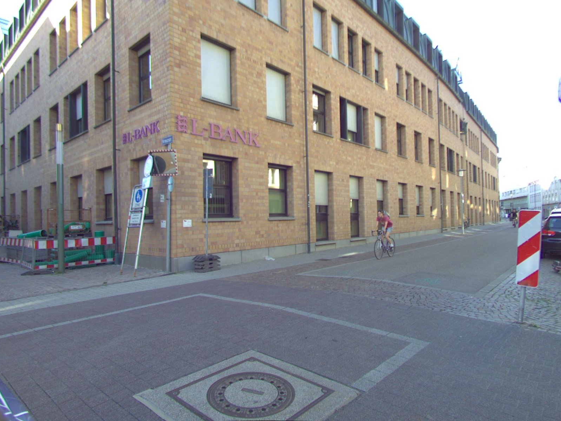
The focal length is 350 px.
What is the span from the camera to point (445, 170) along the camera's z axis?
30.0m

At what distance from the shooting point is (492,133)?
5798cm

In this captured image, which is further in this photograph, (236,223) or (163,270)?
(236,223)

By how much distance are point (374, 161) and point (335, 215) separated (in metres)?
5.13

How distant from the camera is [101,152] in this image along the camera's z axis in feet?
43.5

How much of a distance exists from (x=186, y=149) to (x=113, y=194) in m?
4.15

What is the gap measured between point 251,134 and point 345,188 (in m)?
6.64

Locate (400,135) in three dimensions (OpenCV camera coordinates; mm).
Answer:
(8036, -4873, 23589)

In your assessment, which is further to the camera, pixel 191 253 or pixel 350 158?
pixel 350 158

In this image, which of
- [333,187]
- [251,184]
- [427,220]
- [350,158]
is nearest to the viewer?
[251,184]

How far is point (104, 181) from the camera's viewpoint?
45.3 feet

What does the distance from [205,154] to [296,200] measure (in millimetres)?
4636

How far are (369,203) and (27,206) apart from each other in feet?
69.5

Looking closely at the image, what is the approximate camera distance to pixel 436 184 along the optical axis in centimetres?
2786

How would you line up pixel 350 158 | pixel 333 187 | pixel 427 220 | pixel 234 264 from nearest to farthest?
pixel 234 264
pixel 333 187
pixel 350 158
pixel 427 220

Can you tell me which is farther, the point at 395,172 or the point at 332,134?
the point at 395,172

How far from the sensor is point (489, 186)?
53018 mm

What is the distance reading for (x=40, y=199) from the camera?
1984 centimetres

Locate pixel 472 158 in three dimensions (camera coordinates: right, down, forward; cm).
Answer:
(2276, -596, 4210)

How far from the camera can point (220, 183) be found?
12057mm

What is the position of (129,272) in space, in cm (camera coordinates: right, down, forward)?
(-454, 182, 1043)

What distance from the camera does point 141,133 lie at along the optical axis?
11.1 metres

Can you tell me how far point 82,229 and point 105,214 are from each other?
189cm
